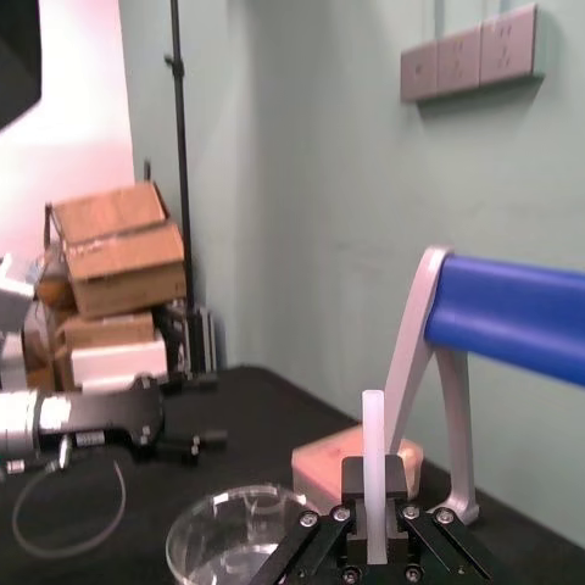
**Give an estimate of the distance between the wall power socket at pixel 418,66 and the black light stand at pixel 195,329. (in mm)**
about 774 millimeters

